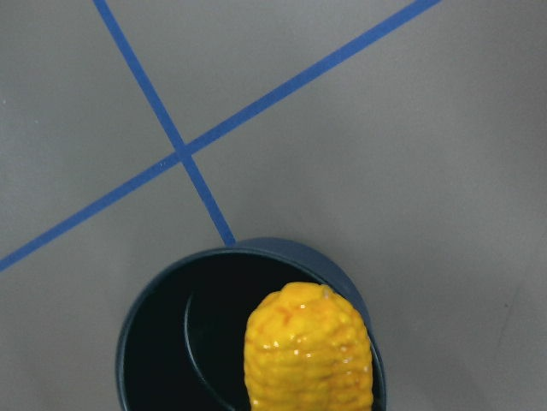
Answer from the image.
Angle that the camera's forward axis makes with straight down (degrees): 13
